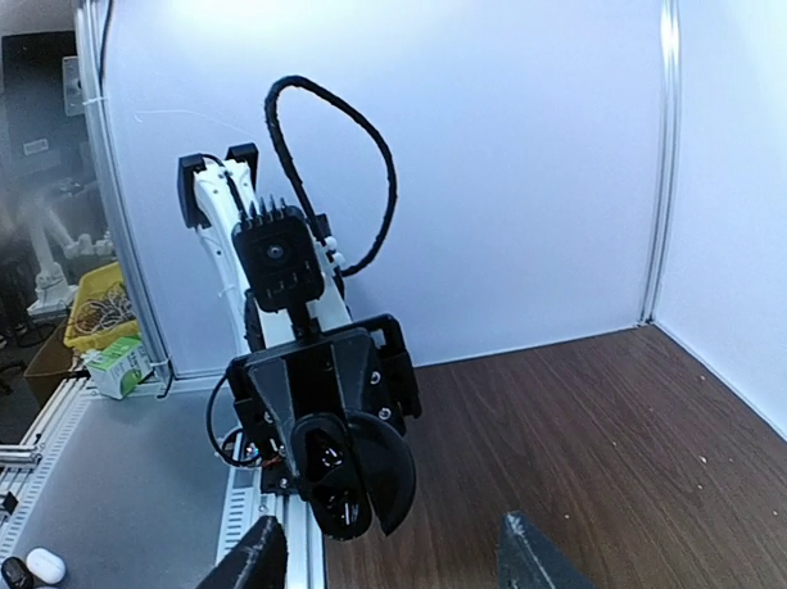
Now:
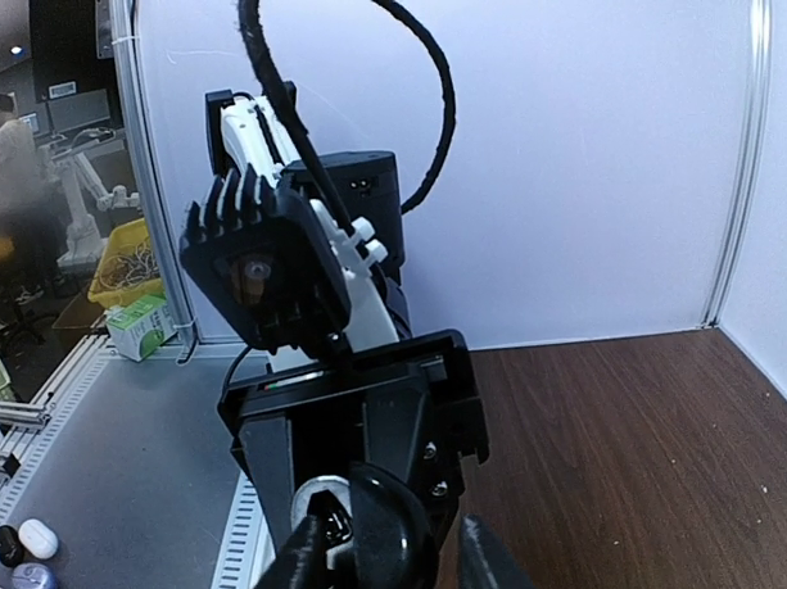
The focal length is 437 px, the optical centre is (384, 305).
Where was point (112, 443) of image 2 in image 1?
[105, 474]
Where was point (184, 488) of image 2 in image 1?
[177, 506]
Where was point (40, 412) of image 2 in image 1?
[32, 452]
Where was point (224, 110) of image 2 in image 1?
[197, 175]
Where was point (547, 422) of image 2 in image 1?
[496, 421]
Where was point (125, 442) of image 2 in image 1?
[117, 472]
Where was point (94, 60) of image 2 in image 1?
[63, 117]
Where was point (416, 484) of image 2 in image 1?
moved
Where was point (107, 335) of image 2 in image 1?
[86, 377]
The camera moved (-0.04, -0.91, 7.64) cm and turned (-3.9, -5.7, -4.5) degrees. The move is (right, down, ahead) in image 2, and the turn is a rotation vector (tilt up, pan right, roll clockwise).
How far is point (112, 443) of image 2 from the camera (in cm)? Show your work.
In image 1: (105, 474)
Lens distortion: too large to triangulate
Depth by eye ≈ 52.0 cm
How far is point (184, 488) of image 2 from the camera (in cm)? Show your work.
In image 1: (177, 506)
Lens distortion: too large to triangulate
Depth by eye ≈ 46.2 cm
